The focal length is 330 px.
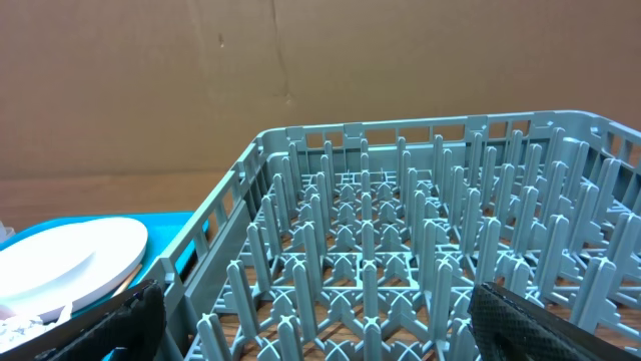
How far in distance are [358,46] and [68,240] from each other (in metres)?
0.496

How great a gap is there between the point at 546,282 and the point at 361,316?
0.169 meters

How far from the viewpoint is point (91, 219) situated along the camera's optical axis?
52.0 centimetres

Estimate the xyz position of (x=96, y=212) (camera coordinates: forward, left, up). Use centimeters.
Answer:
(56.0, 38.4, -5.7)

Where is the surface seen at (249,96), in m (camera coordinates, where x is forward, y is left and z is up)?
(0.596, 0.124, 0.151)

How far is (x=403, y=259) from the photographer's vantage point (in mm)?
344

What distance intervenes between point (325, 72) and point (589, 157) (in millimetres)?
413

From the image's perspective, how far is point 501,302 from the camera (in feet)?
0.263

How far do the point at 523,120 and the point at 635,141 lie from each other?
0.425ft

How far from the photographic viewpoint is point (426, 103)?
56.0 centimetres

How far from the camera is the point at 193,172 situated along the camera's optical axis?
2.204ft

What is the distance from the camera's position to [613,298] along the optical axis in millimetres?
288

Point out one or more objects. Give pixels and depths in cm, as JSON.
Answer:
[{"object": "plate", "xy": [60, 266], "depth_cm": 34.4}]

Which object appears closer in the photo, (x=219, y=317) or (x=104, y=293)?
(x=219, y=317)

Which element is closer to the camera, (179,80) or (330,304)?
(330,304)

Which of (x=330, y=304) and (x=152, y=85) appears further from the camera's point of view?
(x=152, y=85)

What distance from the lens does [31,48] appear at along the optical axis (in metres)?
0.611

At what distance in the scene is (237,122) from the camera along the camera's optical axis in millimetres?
620
